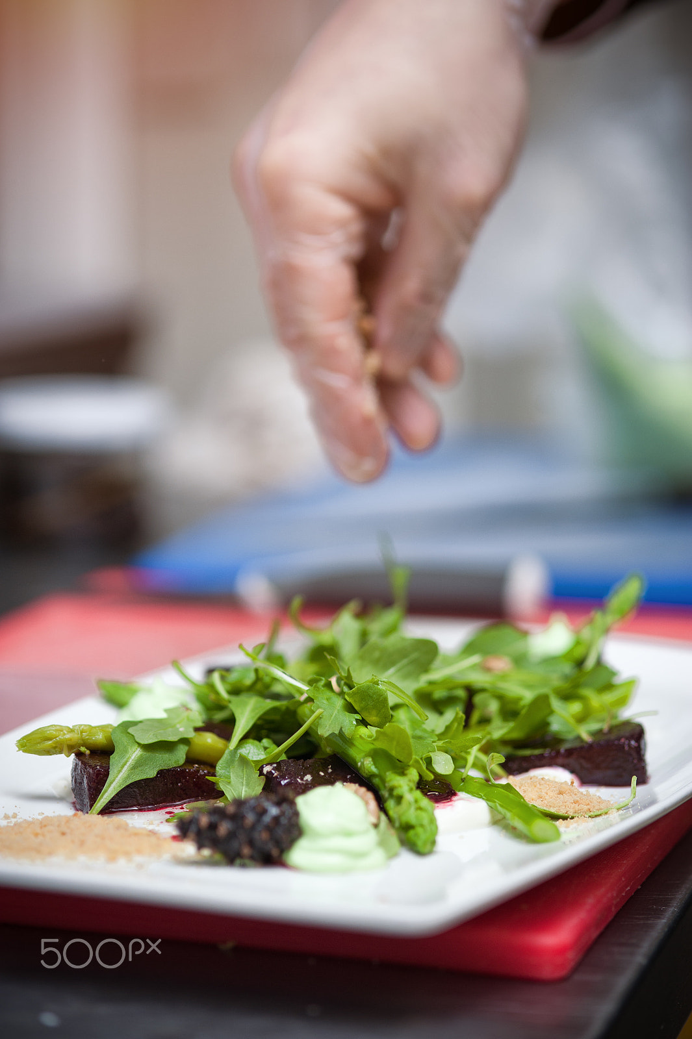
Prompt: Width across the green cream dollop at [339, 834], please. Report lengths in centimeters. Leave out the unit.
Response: 3.1

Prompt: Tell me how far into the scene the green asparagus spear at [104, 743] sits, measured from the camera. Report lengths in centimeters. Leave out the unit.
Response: 64.6

